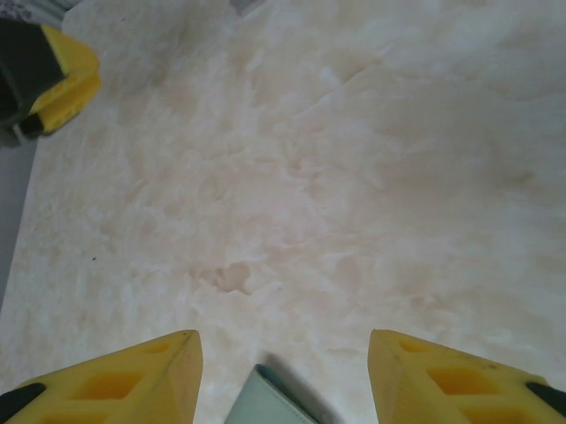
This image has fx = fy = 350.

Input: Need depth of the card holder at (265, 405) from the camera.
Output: Depth: 244 mm.
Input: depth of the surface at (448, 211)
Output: The camera is 212 mm from the surface at (448, 211).
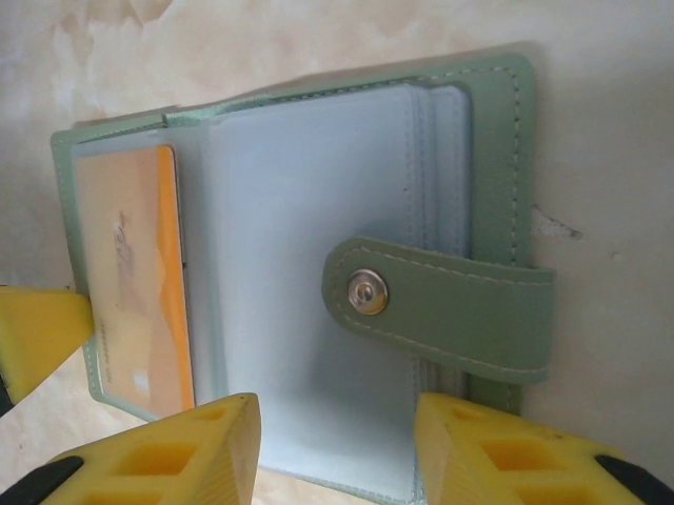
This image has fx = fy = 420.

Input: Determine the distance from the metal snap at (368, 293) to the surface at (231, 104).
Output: My estimate is 70 mm.
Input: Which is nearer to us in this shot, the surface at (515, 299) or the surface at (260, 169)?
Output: Pretty sure it's the surface at (515, 299).
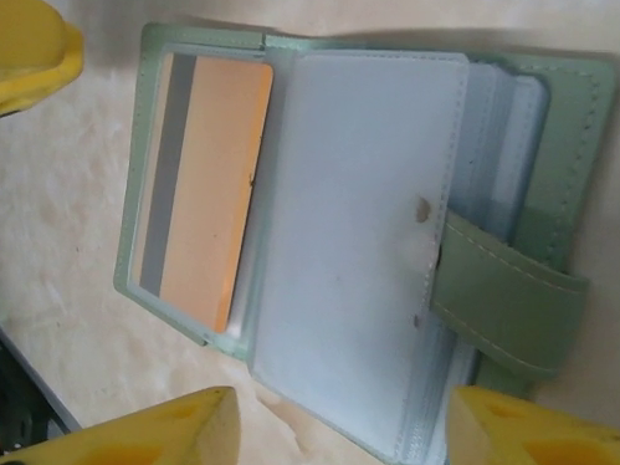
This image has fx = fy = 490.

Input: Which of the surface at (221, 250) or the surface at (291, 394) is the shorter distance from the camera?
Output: It's the surface at (291, 394).
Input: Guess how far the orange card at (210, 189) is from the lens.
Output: I'd say 163 mm.
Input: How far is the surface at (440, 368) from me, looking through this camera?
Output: I'd estimate 109 mm.
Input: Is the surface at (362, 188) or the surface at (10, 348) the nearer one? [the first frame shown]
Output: Should be the surface at (362, 188).
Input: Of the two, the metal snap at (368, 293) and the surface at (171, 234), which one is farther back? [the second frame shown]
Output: The surface at (171, 234).
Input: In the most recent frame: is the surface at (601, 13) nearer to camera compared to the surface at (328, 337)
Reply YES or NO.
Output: YES
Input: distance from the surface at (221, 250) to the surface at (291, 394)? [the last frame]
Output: Roughly 51 mm.
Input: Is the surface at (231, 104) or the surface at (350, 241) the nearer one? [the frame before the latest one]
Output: Closer: the surface at (350, 241)
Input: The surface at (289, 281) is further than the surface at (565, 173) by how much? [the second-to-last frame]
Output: The surface at (289, 281) is 22 mm farther back.
